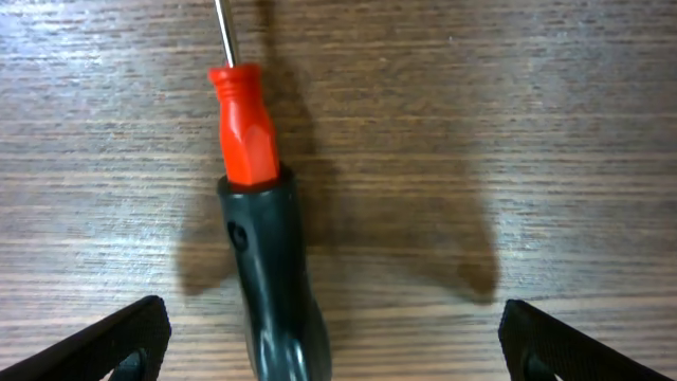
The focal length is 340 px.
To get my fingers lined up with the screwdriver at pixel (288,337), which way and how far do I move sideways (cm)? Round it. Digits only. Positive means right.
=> -1
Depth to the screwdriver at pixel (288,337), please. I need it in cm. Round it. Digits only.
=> 8
